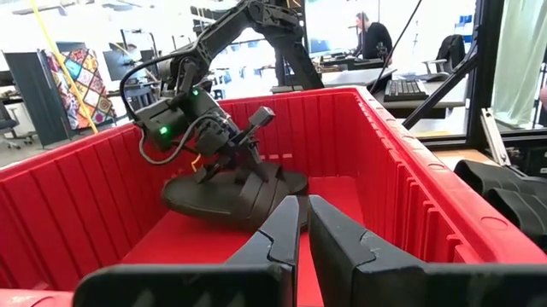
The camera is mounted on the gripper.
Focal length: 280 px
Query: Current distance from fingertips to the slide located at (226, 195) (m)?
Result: 0.386 m
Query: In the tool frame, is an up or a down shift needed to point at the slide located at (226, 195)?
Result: down
